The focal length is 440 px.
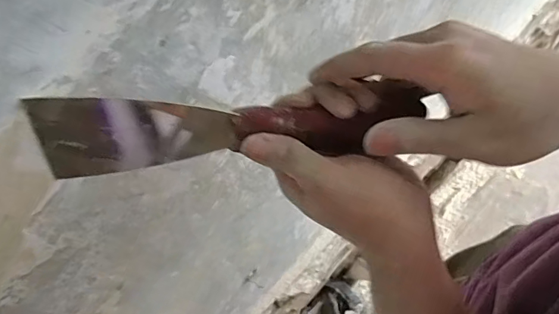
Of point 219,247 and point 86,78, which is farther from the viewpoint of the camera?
point 219,247

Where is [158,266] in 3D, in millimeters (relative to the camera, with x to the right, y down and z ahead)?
(-115, 105, 425)

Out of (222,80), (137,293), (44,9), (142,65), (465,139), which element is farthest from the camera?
(137,293)

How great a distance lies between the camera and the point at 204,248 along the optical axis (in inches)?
19.01

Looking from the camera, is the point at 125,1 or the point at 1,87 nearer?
the point at 1,87

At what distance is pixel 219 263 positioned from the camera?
0.552 metres

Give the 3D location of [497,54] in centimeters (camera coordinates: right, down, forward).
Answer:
(10.5, -4.9, 21.1)

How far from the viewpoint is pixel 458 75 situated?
20.8cm

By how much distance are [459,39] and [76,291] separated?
31.4 cm

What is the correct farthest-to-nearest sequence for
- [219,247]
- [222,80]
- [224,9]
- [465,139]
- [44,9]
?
[219,247] > [222,80] > [224,9] > [465,139] > [44,9]

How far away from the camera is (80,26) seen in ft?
0.656

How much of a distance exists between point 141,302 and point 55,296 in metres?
0.132

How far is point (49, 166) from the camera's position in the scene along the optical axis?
235 mm

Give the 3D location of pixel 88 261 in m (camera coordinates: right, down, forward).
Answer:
(-0.138, 0.077, 0.327)

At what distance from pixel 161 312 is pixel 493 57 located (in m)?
0.447

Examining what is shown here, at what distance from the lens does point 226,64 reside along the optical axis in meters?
0.305

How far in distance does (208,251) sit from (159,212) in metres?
0.152

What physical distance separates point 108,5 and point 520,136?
0.644ft

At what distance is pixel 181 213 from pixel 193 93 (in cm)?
13.7

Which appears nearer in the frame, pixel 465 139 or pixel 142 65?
pixel 465 139

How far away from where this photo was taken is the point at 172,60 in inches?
10.24

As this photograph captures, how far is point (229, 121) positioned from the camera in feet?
0.772

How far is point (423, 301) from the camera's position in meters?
0.240
